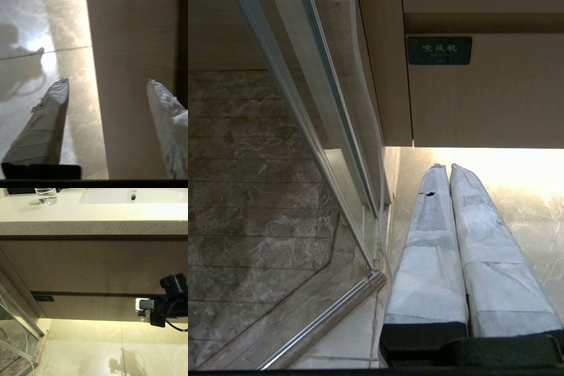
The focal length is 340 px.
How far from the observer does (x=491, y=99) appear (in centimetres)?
56.5

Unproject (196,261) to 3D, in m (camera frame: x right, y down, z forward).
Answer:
(-0.396, 0.163, 0.807)

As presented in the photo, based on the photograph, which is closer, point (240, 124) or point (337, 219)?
point (337, 219)

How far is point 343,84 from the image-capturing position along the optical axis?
0.501 m

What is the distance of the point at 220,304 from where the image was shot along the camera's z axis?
2.448ft

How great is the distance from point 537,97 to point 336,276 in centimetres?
53.3

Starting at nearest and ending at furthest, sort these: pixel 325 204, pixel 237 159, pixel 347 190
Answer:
1. pixel 347 190
2. pixel 325 204
3. pixel 237 159

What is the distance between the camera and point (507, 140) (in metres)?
0.643

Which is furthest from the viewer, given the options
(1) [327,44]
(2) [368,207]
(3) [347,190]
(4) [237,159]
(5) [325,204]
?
(4) [237,159]

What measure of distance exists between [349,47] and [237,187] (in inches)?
22.58

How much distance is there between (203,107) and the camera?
3.572 ft

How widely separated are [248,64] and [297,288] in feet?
2.506

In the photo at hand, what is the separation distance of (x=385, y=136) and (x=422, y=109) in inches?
4.13

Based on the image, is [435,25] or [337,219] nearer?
[435,25]

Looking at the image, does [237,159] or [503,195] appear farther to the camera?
[237,159]

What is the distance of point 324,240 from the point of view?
798 millimetres

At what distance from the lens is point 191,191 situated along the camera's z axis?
0.918 meters

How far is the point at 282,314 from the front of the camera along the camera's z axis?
0.716 m

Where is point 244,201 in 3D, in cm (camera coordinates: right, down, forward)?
(-31.8, 3.4, 88.2)

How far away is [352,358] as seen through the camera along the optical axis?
0.670m

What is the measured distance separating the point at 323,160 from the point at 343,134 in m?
0.138

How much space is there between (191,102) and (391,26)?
0.854 m

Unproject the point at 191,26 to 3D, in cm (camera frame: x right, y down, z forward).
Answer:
(-52.3, -46.5, 105.4)
